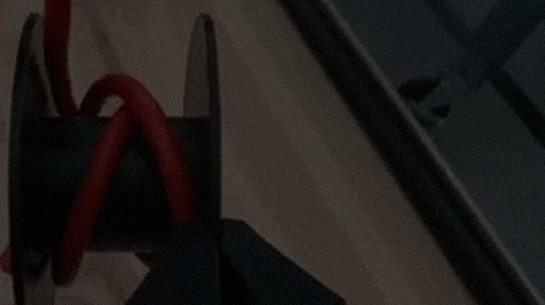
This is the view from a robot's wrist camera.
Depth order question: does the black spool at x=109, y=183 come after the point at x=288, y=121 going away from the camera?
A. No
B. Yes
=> A
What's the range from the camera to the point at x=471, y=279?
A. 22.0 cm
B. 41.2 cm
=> B
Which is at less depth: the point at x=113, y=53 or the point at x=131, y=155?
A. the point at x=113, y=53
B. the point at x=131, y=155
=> B
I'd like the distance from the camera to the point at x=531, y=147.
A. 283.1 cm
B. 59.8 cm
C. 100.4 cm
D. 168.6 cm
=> D
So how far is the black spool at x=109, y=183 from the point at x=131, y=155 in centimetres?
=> 0.7 cm.
